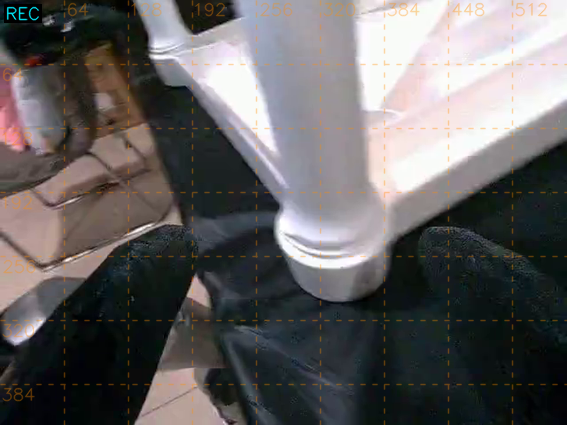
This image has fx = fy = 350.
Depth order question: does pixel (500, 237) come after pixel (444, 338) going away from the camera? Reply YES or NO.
YES
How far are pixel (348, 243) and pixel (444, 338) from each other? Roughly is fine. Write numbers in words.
Six centimetres
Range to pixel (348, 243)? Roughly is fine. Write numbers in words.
Sixteen centimetres
